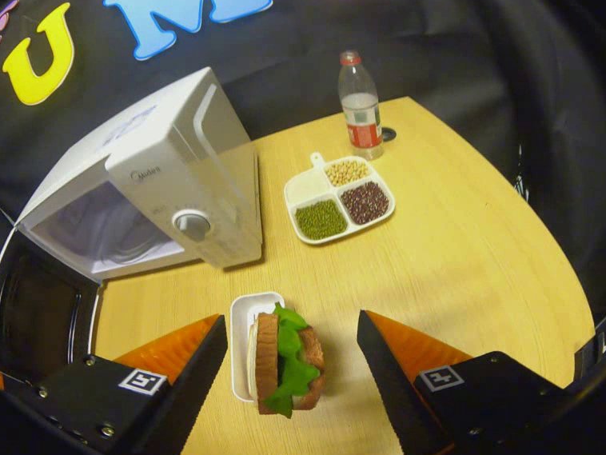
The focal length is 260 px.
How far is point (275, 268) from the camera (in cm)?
35.5
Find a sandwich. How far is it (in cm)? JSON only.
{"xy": [285, 353], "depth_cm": 16.8}
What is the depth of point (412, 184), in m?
0.375
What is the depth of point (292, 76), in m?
0.534
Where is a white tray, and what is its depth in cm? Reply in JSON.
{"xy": [310, 189], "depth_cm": 42.4}
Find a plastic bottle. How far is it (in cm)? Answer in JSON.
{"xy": [356, 89], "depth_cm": 33.9}
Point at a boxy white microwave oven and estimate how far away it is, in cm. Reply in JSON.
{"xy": [144, 202], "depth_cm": 24.4}
